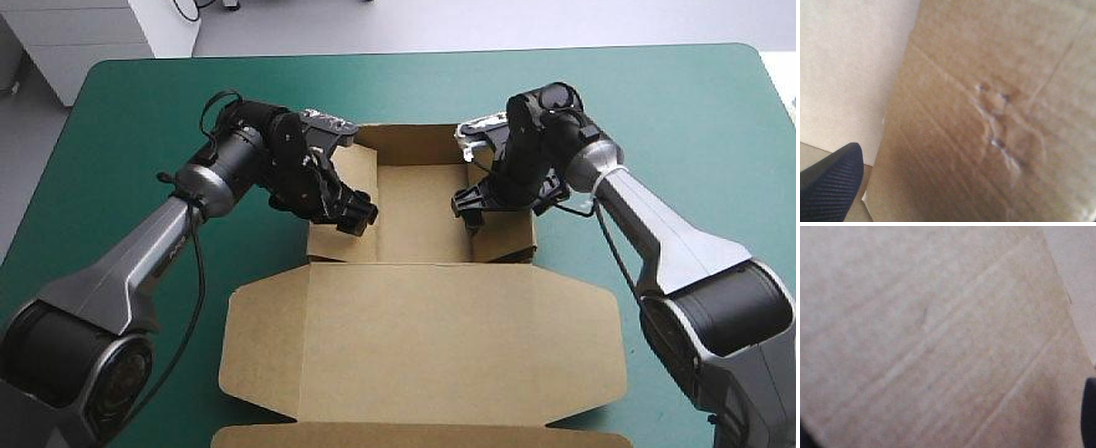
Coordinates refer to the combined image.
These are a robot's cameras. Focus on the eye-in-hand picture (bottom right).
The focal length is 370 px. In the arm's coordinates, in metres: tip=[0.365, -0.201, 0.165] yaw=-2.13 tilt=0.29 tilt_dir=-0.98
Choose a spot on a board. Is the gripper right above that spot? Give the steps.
Board: pixel (923, 322)
Where the gripper would land: (970, 409)
Gap right in the image ≈ -0.014 m
Gap up in the image ≈ 0.031 m
Image right, in the arm's axes = (cos(yaw), sin(yaw)) = (cos(-2.13), sin(-2.13)) = (-0.531, -0.848)
Image up, in the arm's axes = (-sin(yaw), cos(yaw)) = (0.848, -0.531)
Move = gap right · image right + gap up · image up = -0.014 · (-0.531, -0.848) + 0.031 · (0.848, -0.531) = (0.034, -0.005) m
Goal = tip + move = (0.365, -0.201) + (0.034, -0.005) = (0.399, -0.206) m
Length of the move = √(0.034² + (-0.005)²) = 0.034 m
Lined up (within 0.02 m)? 0.034 ≥ 0.02, so no
